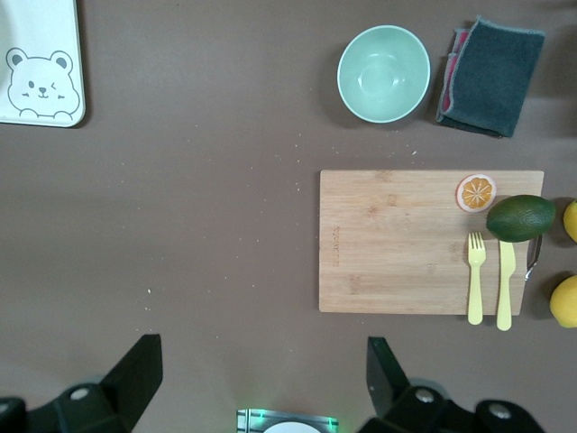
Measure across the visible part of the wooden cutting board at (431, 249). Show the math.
True size ≈ 23.5 cm
Edges: (431, 170), (431, 313)
Size in the image = 313 − 170 = 143 px
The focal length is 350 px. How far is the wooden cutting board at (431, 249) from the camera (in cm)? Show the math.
Distance = focal length × true size ÷ size in the image = 350 × 23.5 ÷ 143 = 57.5 cm
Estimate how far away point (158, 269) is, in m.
0.61
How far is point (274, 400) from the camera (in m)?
0.66
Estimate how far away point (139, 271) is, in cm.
60.9
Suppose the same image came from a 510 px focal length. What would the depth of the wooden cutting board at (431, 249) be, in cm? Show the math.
Distance = focal length × true size ÷ size in the image = 510 × 23.5 ÷ 143 = 83.8 cm
